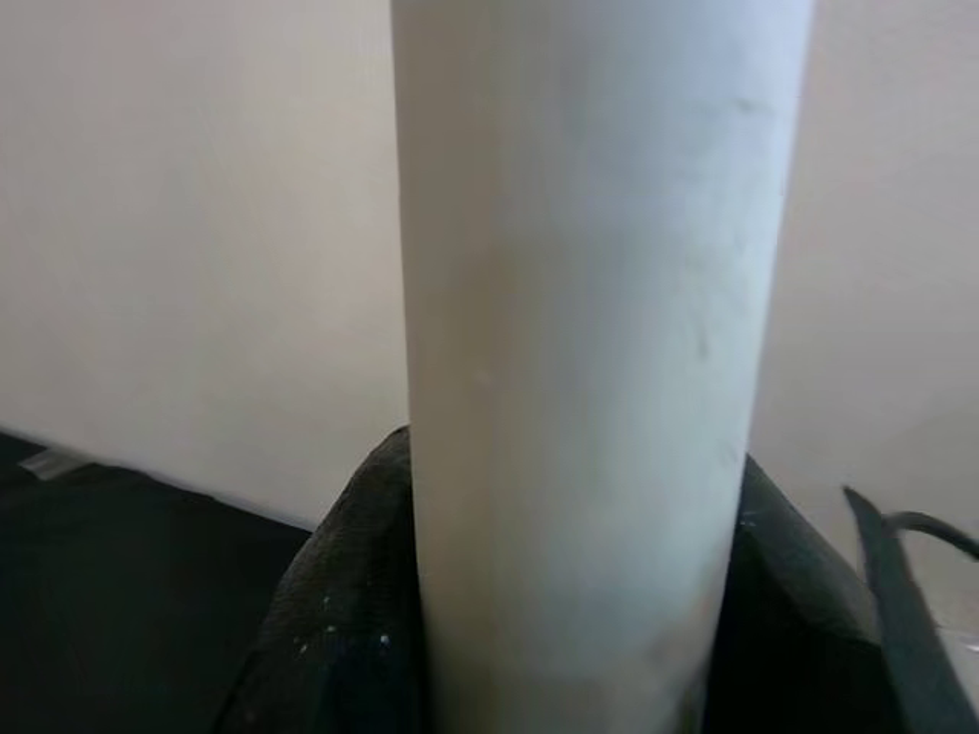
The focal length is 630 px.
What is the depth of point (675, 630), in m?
0.060
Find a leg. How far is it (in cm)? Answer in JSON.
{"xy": [598, 354], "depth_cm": 5.3}
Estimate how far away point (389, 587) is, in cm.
6.2
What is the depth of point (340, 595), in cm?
5.9
